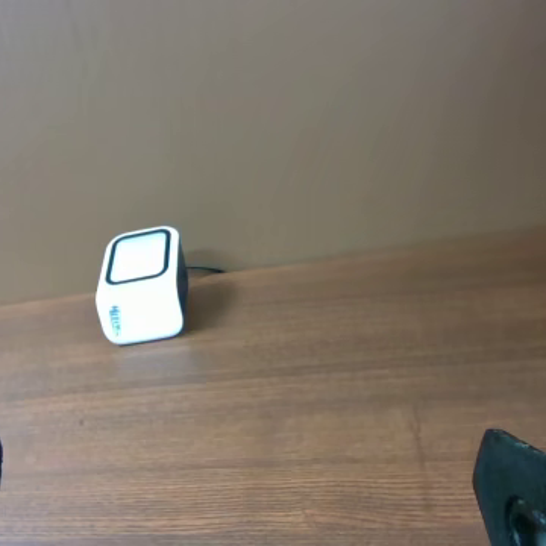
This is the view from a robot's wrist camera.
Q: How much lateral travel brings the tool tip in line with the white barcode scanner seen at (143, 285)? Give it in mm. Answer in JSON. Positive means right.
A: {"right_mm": -101}
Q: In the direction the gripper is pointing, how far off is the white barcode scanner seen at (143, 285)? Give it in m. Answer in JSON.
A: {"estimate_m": 0.387}
